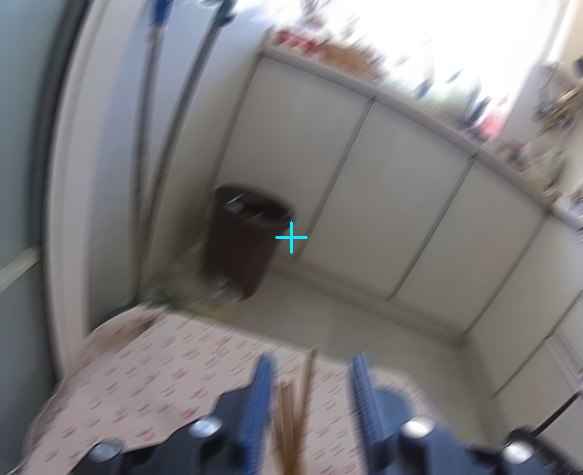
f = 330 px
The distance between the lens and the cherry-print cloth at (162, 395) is 0.383 meters.
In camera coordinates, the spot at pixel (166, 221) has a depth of 0.914 meters.
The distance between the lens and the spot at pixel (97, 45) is 0.218 meters.
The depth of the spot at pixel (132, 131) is 0.532 meters.
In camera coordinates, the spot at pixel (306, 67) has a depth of 1.011 meters.
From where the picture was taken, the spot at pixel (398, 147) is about 1.061 meters away.
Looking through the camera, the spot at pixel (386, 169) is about 1.095 meters away.
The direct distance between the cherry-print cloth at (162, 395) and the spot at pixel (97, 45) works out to 0.407 meters.
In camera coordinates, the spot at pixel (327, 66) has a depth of 0.989 meters.
